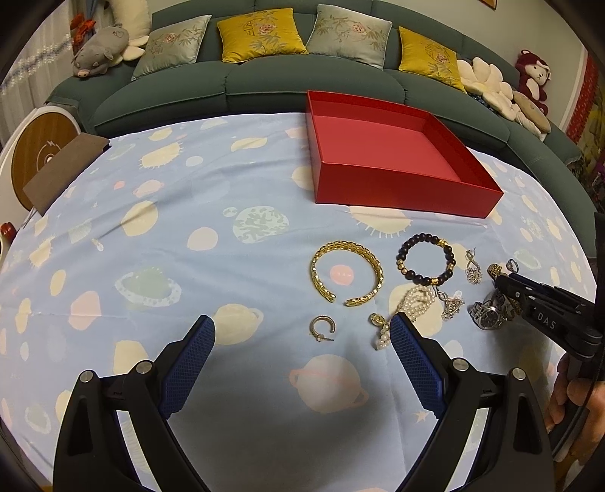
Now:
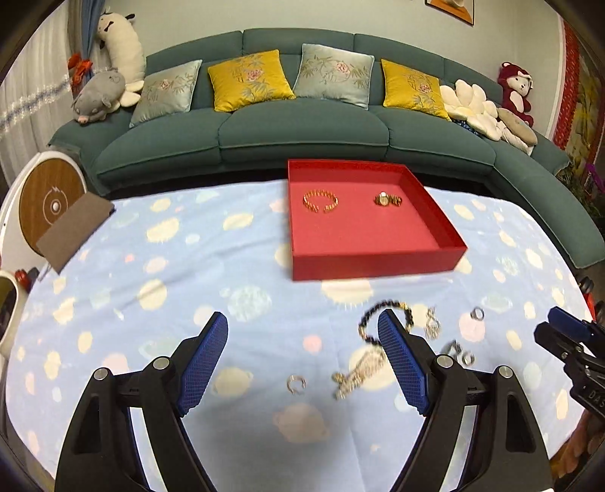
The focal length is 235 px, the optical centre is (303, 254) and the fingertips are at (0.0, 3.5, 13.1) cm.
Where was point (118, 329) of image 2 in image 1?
[95, 263]
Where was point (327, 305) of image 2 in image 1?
[358, 230]
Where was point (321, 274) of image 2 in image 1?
[349, 198]
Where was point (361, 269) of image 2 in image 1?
[393, 198]
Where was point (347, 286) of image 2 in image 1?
[380, 212]
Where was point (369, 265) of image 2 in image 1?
[403, 194]
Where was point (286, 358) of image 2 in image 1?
[308, 293]
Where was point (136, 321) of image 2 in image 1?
[117, 250]
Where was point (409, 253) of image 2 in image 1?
[448, 182]
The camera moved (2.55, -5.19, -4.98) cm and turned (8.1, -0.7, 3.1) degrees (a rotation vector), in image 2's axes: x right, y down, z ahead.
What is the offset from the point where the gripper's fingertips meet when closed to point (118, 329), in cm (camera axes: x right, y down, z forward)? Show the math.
Same point in image 1: (95, 263)
Lens distortion: too large to triangulate
Depth: about 21.7 cm
Right of the camera: about -23.5 cm
Down from the camera: about 9.6 cm
Offset = (right, down, depth) - fingertips = (-23.5, 9.6, 21.7) - (0.0, 3.5, 13.1) = (-23.5, 6.1, 8.6) cm
Between the fingers? no
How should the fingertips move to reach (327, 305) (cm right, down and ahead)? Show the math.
Same point in image 1: (358, 230)
Lens distortion: small
With the camera's turn undone = (358, 230) rotated by (-8.1, 0.7, -3.1) degrees = (360, 260)
Shift in y = 260 - 305 = -45 px
Pixels from centre = 260 - 254 = 6 px
Depth = (focal length * move down - pixels from centre * move ahead) / shift = (235 * (-5.19) - 6 * (-4.98)) / (-45) = (-1219.65 - (-29.88)) / (-45) = -1189.77 / (-45) = 26.4 cm
Right of the camera: about 2.7 cm
Down from the camera: about 5.9 cm
Offset = (right, down, depth) - fingertips = (2.7, 5.9, 26.4) - (0.0, 3.5, 13.1) = (2.7, 2.4, 13.3) cm
Between the fingers? no
